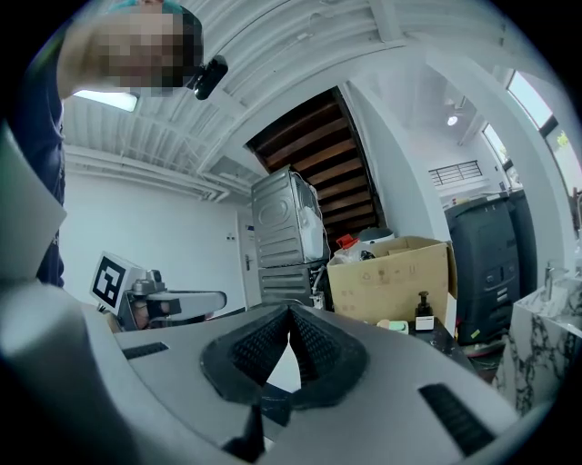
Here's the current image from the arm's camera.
What's the depth to point <214, 246>? -> ~2.23 metres
Quick one: depth of point <211, 222>? -> ~2.28 metres
What's the camera's distance to point <331, 110>? -> ~1.20 metres
Estimate, in the real 3D scene, the distance from point <331, 157> to point <182, 148>. -> ~2.08 metres
What distance is point <184, 238> from the camera at? -> ~1.83 metres
Distance from camera to point <331, 157>: does it exceed 0.8 metres? Answer yes or no. -> yes
